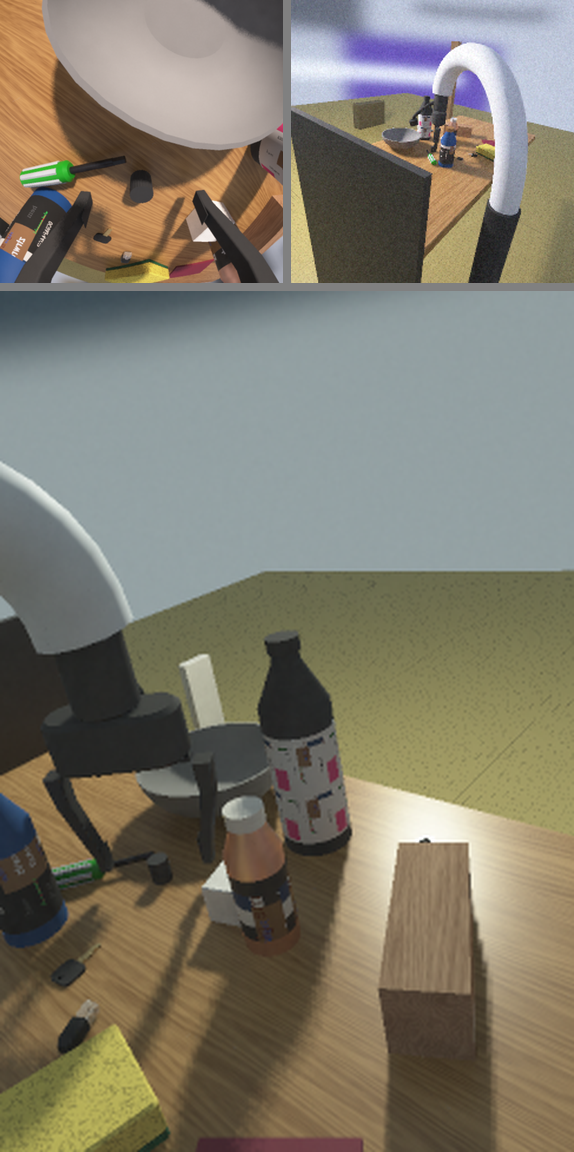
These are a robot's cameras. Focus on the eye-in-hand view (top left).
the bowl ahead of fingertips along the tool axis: 20 millimetres.
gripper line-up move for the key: 50 millimetres to the left / 98 millimetres down.
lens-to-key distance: 170 millimetres.
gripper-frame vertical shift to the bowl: 104 millimetres up.
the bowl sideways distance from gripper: 29 millimetres to the right.
